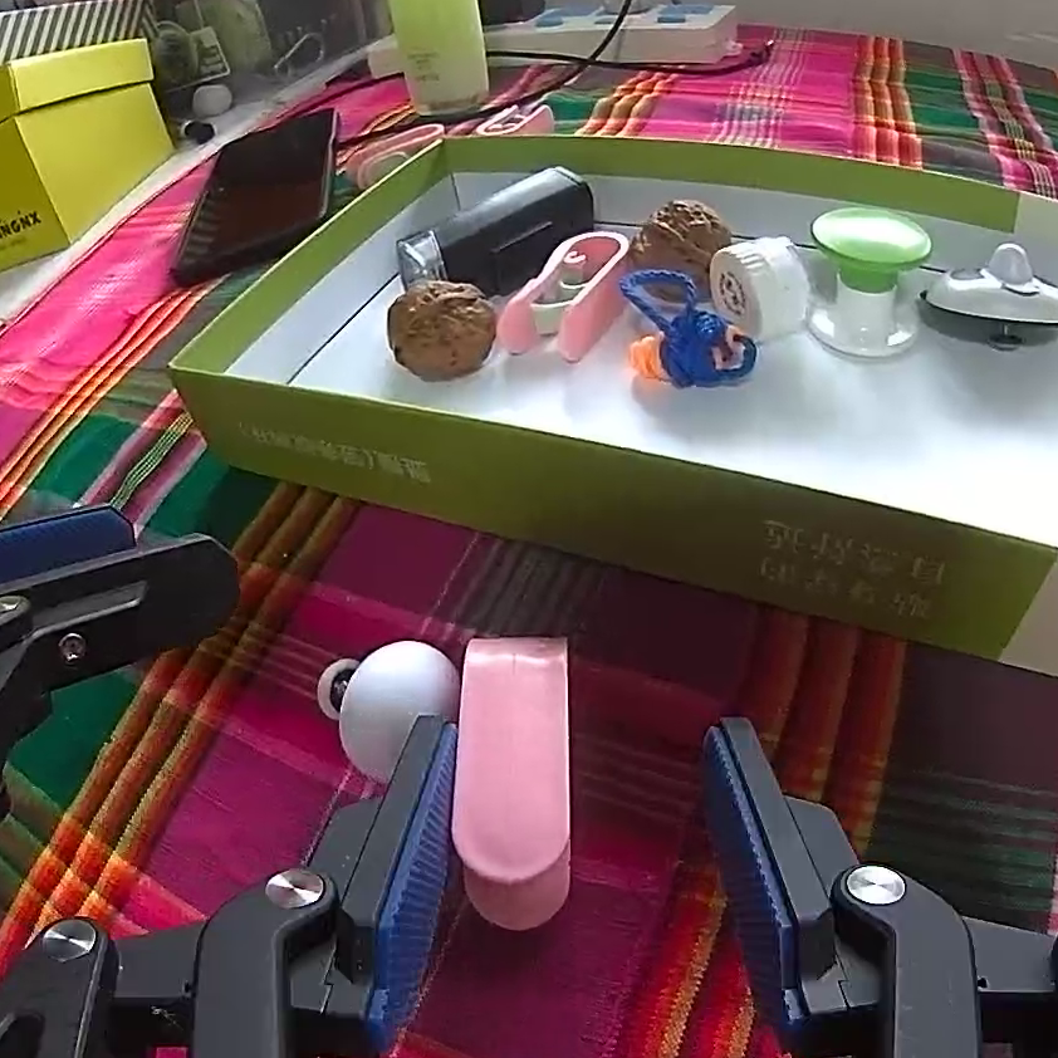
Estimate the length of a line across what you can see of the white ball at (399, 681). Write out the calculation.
Real size ≈ 2.3 cm
Edge pixels: (341, 742), (433, 647)
Apparent size = sqrt((433 - 341)^2 + (742 - 647)^2) = 132 px
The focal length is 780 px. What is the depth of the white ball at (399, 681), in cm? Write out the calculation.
Depth = focal length * real size / apparent size = 780 * 2.3 / 132 = 13.6 cm
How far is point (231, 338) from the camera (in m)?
0.20
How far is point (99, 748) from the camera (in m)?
0.15
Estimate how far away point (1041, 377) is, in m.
0.18
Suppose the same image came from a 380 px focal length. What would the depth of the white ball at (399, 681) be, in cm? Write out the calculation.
Depth = focal length * real size / apparent size = 380 * 2.3 / 132 = 6.6 cm
